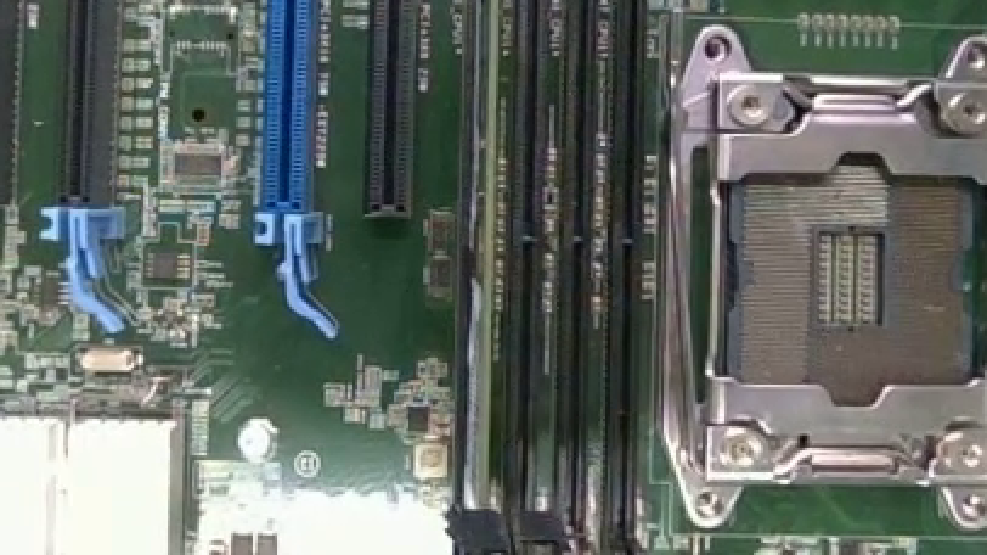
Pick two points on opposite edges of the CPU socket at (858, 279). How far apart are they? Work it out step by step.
Actual size ≈ 8.3 cm
Opposite edges: (856, 482), (860, 78)
Size in pixels = √((860 - 856)² + (482 - 78)²) = 404 px
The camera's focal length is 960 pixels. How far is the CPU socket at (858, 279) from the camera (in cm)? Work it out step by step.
Distance = focal length · actual size / size in pixels = 960 · 8.3 / 404 = 19.7 cm
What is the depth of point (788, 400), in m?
0.19
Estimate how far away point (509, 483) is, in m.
0.20
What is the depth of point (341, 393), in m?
0.20
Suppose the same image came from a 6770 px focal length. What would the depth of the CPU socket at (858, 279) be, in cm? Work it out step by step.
Distance = focal length · actual size / size in pixels = 6770 · 8.3 / 404 = 139.1 cm
